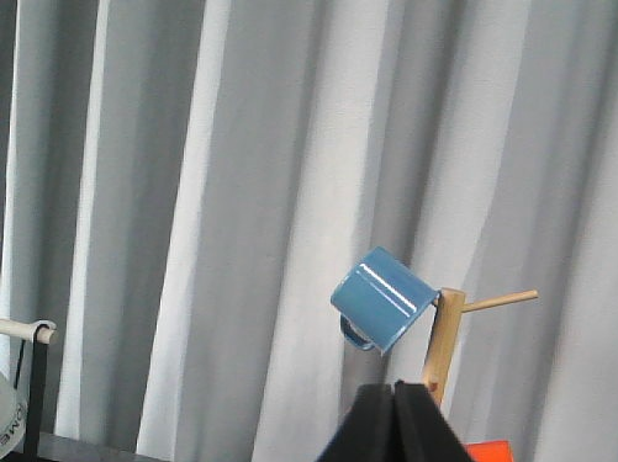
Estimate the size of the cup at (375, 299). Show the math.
Real span ≈ 6.6 cm
Edge pixels: (348, 274), (406, 328)
Apparent span = √((406 - 348)² + (328 - 274)²) = 79 px
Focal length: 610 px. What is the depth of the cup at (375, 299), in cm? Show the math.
Distance = focal length · real span / apparent span = 610 · 6.6 / 79 = 51.0 cm
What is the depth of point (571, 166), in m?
0.64
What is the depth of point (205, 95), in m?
0.60
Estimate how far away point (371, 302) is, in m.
0.49
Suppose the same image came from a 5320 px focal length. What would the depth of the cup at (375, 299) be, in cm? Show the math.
Distance = focal length · real span / apparent span = 5320 · 6.6 / 79 = 444.5 cm
